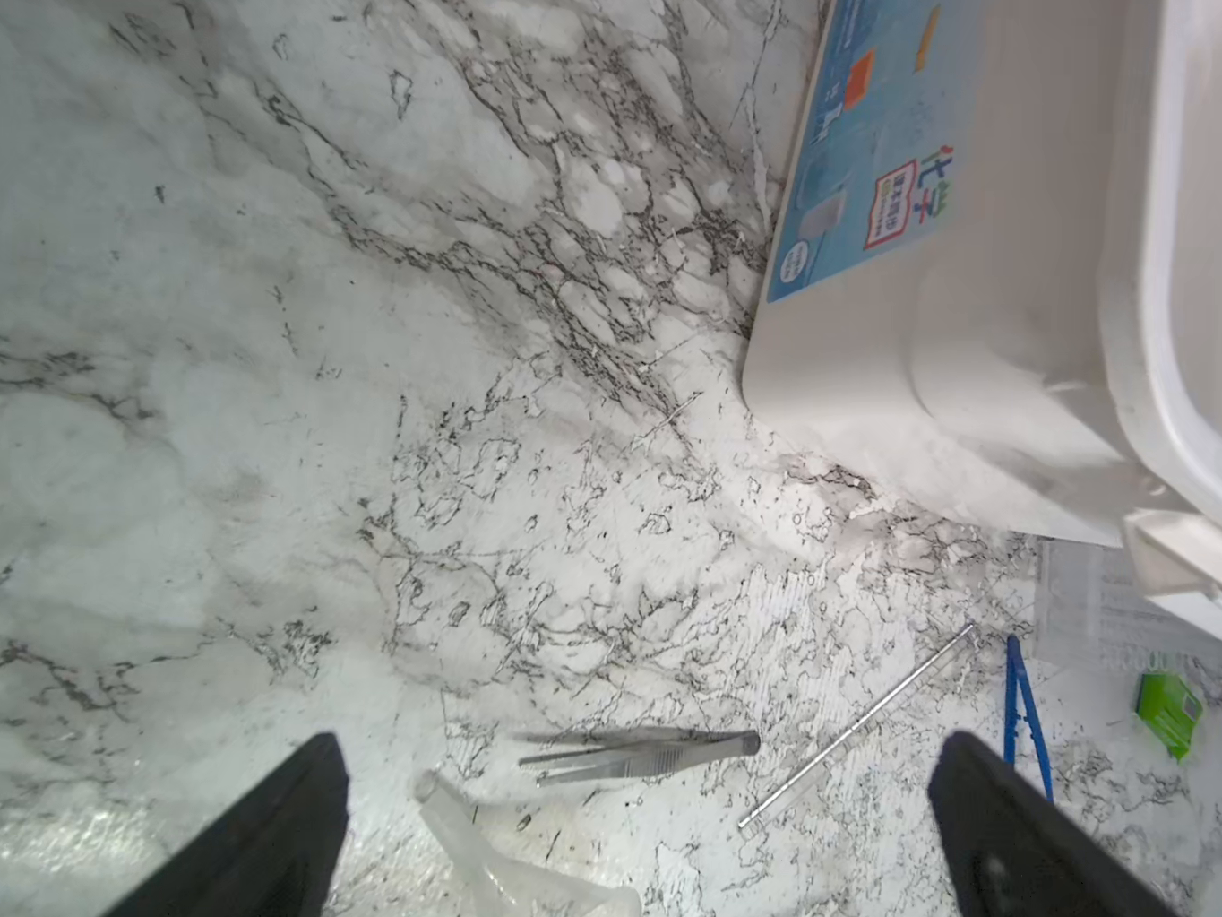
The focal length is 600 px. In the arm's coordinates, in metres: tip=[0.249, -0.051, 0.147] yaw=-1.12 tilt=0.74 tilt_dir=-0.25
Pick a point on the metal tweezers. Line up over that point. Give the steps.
Metal tweezers: pixel (644, 757)
Going straight down, the gripper lands at: (429, 608)
Offset right in the picture ≈ 0.087 m
Offset up in the picture ≈ -0.066 m
Picture right, in the arm's axes = (cos(yaw), sin(yaw)) = (cos(-1.12), sin(-1.12)) = (0.436, -0.900)
Picture up, in the arm's axes = (-sin(yaw), cos(yaw)) = (0.900, 0.436)
Move = offset right * picture right + offset up * picture up = 0.087 * (0.436, -0.900) + (-0.066) * (0.900, 0.436) = (-0.021, -0.107) m
Target = tip + move = (0.249, -0.051) + (-0.021, -0.107) = (0.228, -0.158) m
Length of the move = sqrt((-0.021)^2 + (-0.107)^2) = 0.109 m
Lined up before moving (within 0.02 m)? 0.109 >= 0.02, so no
